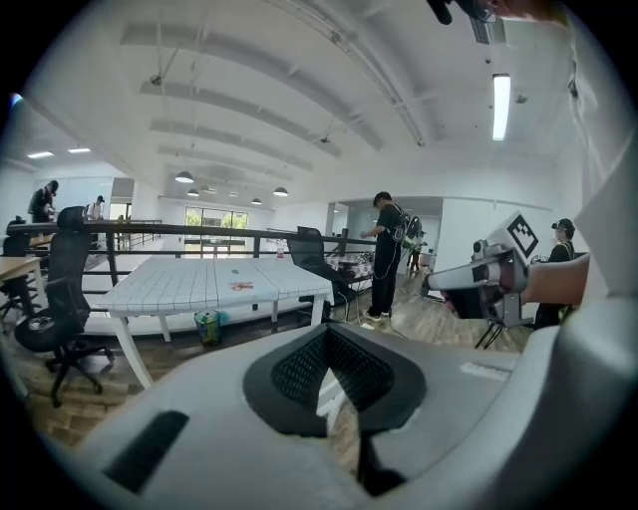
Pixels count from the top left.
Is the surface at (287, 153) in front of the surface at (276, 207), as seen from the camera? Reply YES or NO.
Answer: YES
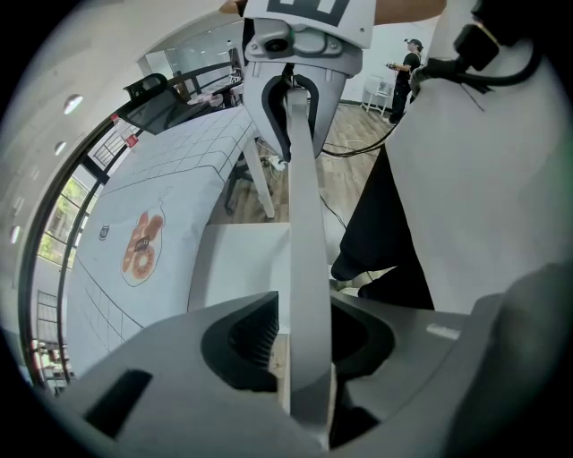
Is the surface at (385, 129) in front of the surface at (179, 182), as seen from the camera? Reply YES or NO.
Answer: NO
